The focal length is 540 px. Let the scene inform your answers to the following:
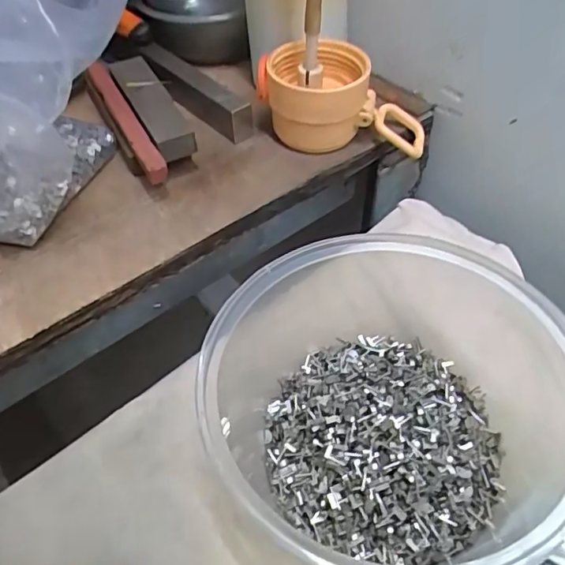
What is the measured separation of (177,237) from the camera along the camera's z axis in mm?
307

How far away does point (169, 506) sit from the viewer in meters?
0.24

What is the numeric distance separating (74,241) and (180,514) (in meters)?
0.17

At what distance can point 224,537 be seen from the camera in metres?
0.23

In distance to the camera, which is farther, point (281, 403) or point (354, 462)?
point (281, 403)

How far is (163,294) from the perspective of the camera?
0.34m

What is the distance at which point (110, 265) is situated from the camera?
0.29 meters

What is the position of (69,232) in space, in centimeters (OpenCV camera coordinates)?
(-12.5, -2.9, 31.6)

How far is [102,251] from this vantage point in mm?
303

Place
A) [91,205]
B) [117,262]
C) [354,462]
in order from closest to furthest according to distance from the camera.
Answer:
1. [354,462]
2. [117,262]
3. [91,205]

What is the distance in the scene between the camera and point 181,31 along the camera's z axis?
39.3cm

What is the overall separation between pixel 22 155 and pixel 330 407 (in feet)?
0.70

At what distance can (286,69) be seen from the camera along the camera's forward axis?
13.95 inches

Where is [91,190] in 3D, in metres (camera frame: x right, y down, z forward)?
(-0.119, -0.057, 0.335)

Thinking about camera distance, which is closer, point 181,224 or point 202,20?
point 181,224

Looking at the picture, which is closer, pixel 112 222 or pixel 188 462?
pixel 188 462

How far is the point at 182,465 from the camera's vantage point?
0.813ft

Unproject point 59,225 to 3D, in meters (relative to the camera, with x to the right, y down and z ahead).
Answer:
(-0.132, -0.034, 0.320)

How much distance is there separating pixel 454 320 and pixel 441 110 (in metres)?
0.19

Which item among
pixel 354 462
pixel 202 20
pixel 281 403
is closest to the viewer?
pixel 354 462

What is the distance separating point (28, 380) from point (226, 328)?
0.16 m

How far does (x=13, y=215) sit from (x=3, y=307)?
1.99 inches

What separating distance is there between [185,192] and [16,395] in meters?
0.15
